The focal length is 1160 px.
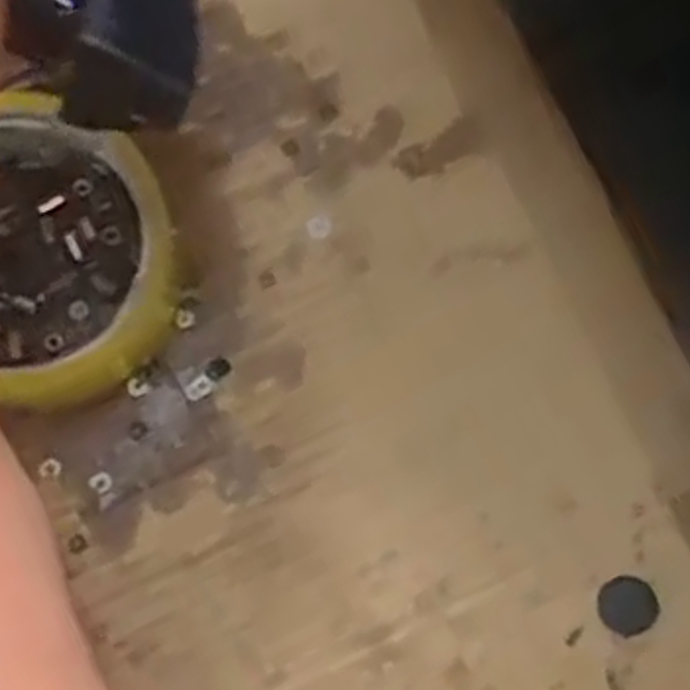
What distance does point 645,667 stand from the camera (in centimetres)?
36.6

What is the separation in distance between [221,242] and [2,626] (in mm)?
204

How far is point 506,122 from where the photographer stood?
387 mm

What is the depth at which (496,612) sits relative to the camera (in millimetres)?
370

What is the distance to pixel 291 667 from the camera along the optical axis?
359 mm

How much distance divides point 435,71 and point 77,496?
0.601ft

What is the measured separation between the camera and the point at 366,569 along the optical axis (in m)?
0.367

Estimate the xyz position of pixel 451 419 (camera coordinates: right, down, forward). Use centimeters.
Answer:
(3.4, 2.4, 37.8)

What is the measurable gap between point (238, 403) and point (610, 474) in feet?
0.399

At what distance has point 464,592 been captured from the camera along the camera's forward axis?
1.209ft

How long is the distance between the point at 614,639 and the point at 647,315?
10.4 centimetres

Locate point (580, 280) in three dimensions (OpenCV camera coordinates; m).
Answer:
(0.076, -0.021, 0.379)

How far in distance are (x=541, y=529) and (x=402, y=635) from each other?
5.6 cm

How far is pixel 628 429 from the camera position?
0.375 metres

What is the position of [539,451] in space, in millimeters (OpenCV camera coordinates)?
(62, 34, 375)

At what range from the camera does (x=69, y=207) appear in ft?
1.257

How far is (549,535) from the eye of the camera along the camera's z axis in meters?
0.373
